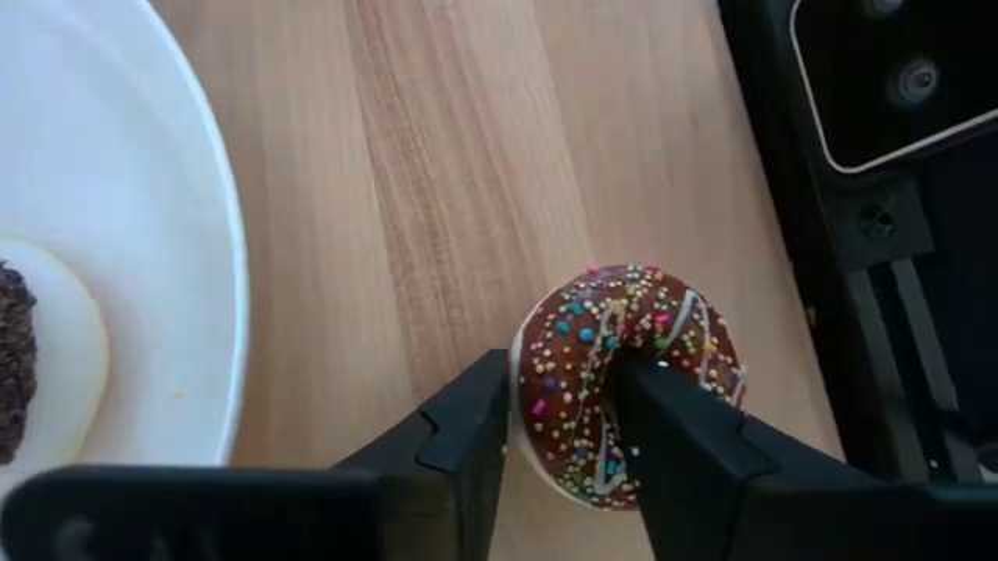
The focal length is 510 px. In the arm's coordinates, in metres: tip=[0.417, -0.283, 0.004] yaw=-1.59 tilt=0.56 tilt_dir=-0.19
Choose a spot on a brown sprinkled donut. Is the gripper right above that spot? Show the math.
Brown sprinkled donut: at (626, 304)
Spot straight below the gripper: (550, 373)
Error right in the image ≈ 0.014 m
Error up in the image ≈ 0.013 m
Image right, in the arm's axes = (cos(yaw), sin(yaw)) = (cos(-1.59), sin(-1.59)) = (-0.019, -1.000)
Image up, in the arm's axes = (-sin(yaw), cos(yaw)) = (1.000, -0.019)
Move = error right × image right + error up × image up = 0.014 × (-0.019, -1.000) + 0.013 × (1.000, -0.019) = (0.013, -0.014) m
Target = tip + move = (0.417, -0.283) + (0.013, -0.014) = (0.430, -0.297) m
Length of the move = √(0.013² + (-0.014)²) = 0.019 m
Lined up (within 0.02 m)? 0.019 < 0.02, so yes
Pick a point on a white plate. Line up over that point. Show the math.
White plate: at (116, 173)
Spot straight below the gripper: (550, 373)
Error right in the image ≈ -0.089 m
Error up in the image ≈ 0.039 m
Image right, in the arm's axes = (cos(yaw), sin(yaw)) = (cos(-1.59), sin(-1.59)) = (-0.019, -1.000)
Image up, in the arm's axes = (-sin(yaw), cos(yaw)) = (1.000, -0.019)
Move = error right × image right + error up × image up = -0.089 × (-0.019, -1.000) + 0.039 × (1.000, -0.019) = (0.041, 0.088) m
Target = tip + move = (0.417, -0.283) + (0.041, 0.088) = (0.458, -0.195) m
Length of the move = √(0.041² + 0.088²) = 0.097 m
Lined up before the move (within 0.02 m)? 0.097 ≥ 0.02, so no
